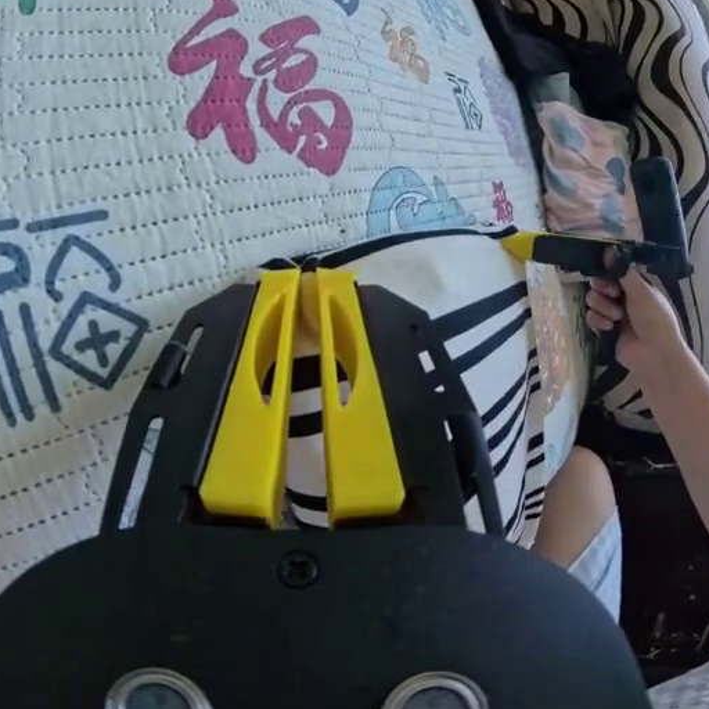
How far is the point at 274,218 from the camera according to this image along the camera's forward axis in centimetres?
16.7

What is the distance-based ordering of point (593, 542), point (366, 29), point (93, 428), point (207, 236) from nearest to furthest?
point (93, 428) < point (207, 236) < point (366, 29) < point (593, 542)

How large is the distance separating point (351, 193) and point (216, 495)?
178 mm

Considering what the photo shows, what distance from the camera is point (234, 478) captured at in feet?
0.227

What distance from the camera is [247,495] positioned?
6.7 centimetres

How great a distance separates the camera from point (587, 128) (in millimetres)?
474

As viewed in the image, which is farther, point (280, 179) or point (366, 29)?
point (366, 29)

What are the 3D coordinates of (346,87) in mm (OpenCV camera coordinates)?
(-1, -160, 199)

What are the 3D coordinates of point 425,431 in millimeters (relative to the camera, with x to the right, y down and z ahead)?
(14, 16, 79)

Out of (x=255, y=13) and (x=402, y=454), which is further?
(x=255, y=13)

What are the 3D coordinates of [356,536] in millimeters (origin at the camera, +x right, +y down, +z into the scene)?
(1, 28, 58)

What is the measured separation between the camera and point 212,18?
13.3cm

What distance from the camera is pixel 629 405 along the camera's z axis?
0.536m

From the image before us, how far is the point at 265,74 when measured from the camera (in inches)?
6.18

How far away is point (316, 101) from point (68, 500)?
0.725ft

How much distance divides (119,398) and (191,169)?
0.095 metres

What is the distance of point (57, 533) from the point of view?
10.8 centimetres

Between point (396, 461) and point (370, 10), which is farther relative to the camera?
point (370, 10)

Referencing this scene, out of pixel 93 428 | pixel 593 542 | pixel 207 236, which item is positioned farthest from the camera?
pixel 593 542

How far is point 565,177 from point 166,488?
580mm

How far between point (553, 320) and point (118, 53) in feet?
1.644

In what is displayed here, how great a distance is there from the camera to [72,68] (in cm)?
9.6

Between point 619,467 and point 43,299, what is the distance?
2.565ft
